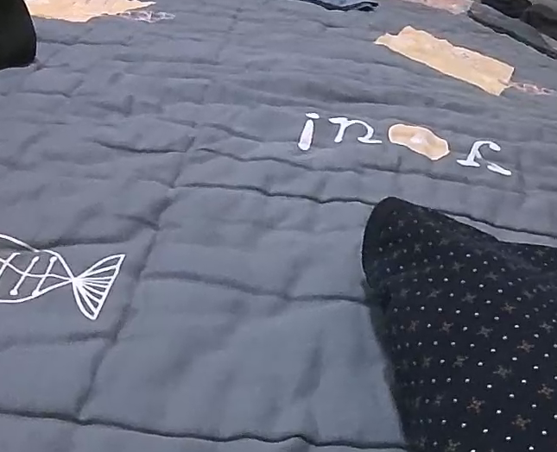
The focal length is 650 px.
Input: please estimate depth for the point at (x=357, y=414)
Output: 11.2 inches.
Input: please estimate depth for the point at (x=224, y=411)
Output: 10.8 inches.
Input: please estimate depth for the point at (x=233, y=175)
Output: 18.4 inches.
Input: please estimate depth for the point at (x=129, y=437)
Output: 10.1 inches.
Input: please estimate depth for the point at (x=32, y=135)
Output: 18.7 inches.
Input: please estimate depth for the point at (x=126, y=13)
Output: 33.5 inches.
